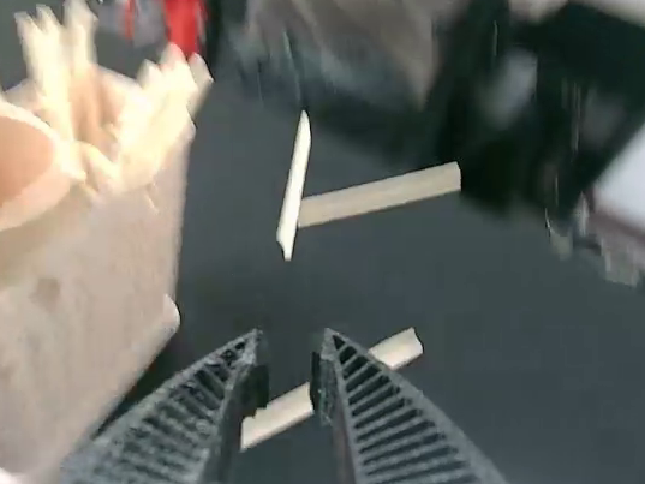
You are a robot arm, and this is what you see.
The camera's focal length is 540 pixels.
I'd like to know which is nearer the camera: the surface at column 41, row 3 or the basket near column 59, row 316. the basket near column 59, row 316
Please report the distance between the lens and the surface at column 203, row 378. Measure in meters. 0.110 m
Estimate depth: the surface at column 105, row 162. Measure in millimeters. 198 mm
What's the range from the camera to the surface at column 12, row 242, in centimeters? 16.9 cm
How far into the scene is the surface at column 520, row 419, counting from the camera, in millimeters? 366 mm
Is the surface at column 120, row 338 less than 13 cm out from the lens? nope
